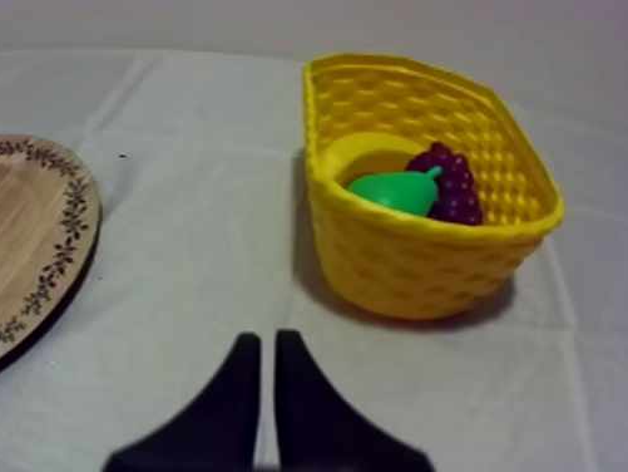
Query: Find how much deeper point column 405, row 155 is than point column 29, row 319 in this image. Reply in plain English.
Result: Point column 405, row 155 is 154 mm farther back.
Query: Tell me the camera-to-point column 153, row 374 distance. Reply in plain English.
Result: About 279 mm.
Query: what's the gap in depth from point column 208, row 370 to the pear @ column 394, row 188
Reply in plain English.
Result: By about 63 mm.
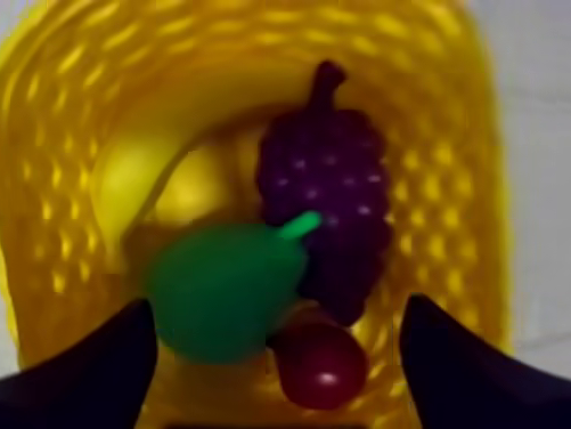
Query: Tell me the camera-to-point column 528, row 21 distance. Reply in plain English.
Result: About 256 mm.
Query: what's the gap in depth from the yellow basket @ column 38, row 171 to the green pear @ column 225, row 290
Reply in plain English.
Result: By about 30 mm.
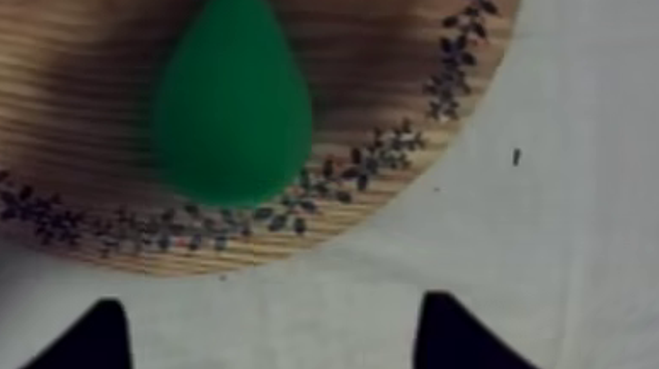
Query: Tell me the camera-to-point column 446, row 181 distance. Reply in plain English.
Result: About 302 mm.
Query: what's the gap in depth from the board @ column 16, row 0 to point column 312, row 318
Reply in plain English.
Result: By about 76 mm.
